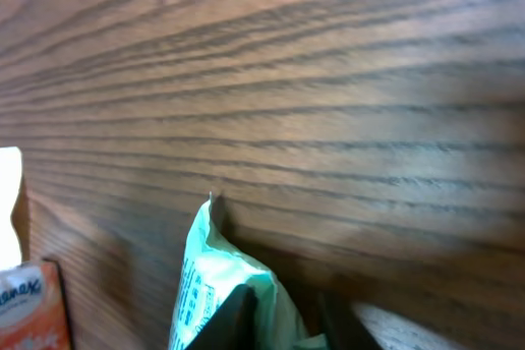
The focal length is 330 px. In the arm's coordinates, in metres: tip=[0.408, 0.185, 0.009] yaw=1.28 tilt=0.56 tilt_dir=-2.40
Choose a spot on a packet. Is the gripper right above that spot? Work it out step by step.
Packet: pixel (219, 268)
Going straight down, the gripper lands at: (289, 303)
Offset right in the image ≈ -0.021 m
Offset up in the image ≈ 0.008 m
Image right, in the arm's axes = (cos(yaw), sin(yaw)) = (cos(1.28), sin(1.28)) = (0.287, 0.958)
Image up, in the arm's axes = (-sin(yaw), cos(yaw)) = (-0.958, 0.287)
Move = offset right · image right + offset up · image up = -0.021 · (0.287, 0.958) + 0.008 · (-0.958, 0.287) = (-0.014, -0.018) m
New position = tip + move = (0.408, 0.185) + (-0.014, -0.018) = (0.394, 0.167) m
Length of the move = √((-0.014)² + (-0.018)²) = 0.023 m
Lined up (within 0.02 m)? 0.023 ≥ 0.02, so no
